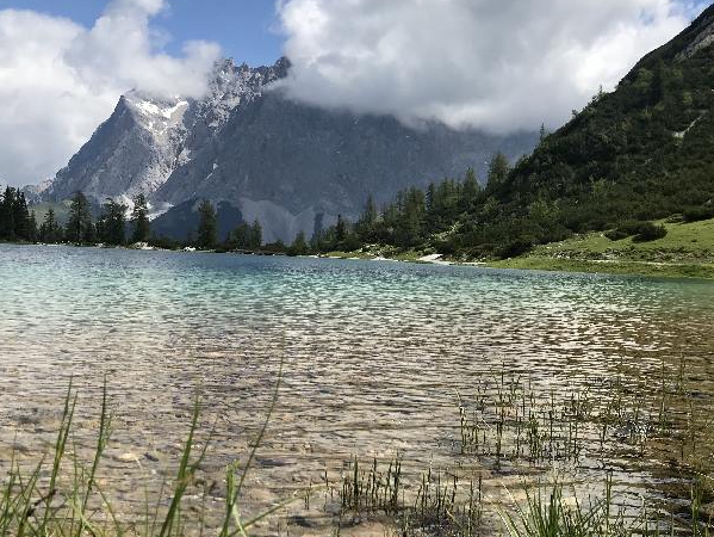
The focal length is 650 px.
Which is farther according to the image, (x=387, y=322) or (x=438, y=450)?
(x=387, y=322)

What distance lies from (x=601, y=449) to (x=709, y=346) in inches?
604

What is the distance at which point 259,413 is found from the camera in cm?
1192

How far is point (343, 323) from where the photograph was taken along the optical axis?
1061 inches

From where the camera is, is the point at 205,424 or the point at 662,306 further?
the point at 662,306

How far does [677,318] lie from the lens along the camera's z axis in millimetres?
32657

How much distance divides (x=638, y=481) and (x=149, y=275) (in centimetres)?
5746

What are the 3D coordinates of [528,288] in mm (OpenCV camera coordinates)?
(14758, 1738, 55226)

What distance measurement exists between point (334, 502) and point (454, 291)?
42.5 m

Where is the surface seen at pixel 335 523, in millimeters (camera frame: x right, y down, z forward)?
(-231, 2760, 6926)

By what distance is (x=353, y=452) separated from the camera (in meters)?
9.68

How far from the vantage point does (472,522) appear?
274 inches

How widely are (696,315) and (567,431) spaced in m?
27.2

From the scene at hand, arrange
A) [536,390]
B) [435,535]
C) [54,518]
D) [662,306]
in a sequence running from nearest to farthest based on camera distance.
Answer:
[54,518] → [435,535] → [536,390] → [662,306]

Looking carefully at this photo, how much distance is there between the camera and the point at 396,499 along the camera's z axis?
24.4 ft

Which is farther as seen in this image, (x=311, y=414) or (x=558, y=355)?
(x=558, y=355)

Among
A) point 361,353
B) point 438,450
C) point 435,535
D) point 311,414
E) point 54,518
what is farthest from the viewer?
point 361,353

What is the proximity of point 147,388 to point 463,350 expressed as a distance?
34.8ft

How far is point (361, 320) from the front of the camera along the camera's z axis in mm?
28525

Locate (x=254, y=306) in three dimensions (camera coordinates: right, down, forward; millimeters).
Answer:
(-5345, 1993, 33818)

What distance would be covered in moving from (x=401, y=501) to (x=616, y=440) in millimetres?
4861

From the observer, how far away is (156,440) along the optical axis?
387 inches

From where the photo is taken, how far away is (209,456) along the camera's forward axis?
369 inches
